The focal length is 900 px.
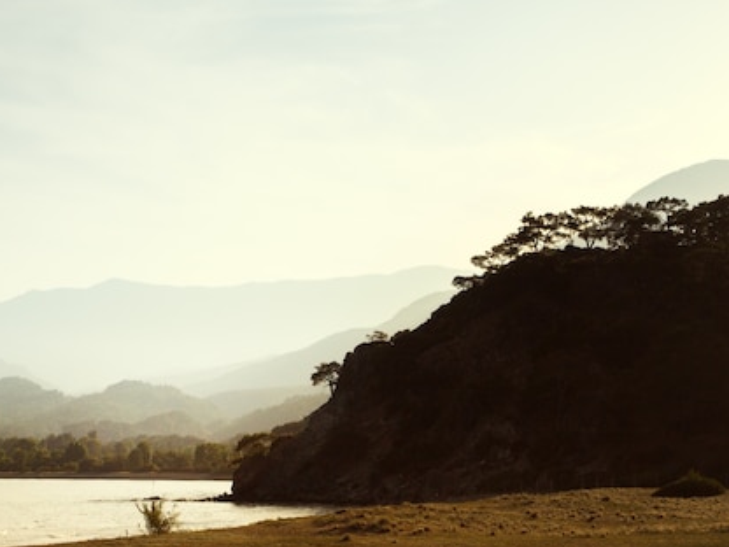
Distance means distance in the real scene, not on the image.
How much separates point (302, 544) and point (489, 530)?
11082 millimetres

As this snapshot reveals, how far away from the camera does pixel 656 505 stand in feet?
189

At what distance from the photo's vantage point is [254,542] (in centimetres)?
4941

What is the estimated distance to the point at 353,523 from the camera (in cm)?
5507

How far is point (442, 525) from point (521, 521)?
4.93 meters

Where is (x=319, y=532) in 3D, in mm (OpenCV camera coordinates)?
(-2622, 15311, 53770)

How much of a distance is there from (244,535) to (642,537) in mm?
22738

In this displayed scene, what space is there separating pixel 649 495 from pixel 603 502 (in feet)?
25.2

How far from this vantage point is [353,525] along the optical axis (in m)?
54.5

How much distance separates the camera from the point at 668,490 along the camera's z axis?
67866mm

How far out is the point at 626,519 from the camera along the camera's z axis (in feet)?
173

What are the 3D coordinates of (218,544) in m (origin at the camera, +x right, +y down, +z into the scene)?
(-7.75, 14.38, 48.42)

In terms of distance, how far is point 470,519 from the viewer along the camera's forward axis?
185 feet

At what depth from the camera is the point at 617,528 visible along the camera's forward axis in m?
49.7

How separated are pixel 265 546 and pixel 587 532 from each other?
684 inches

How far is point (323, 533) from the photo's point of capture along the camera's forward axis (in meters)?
52.9

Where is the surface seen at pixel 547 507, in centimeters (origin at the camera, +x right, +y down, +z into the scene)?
(1249, 1594, 6125)
